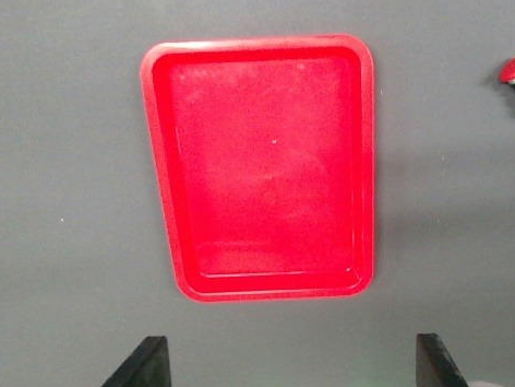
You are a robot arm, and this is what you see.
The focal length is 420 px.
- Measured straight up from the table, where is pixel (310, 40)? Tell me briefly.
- Measured up from the table, pixel (310, 40) is at 1.8 cm.
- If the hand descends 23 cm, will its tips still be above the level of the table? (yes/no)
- Yes
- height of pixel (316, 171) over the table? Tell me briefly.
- Relative to the table, the height of pixel (316, 171) is 0.0 cm.
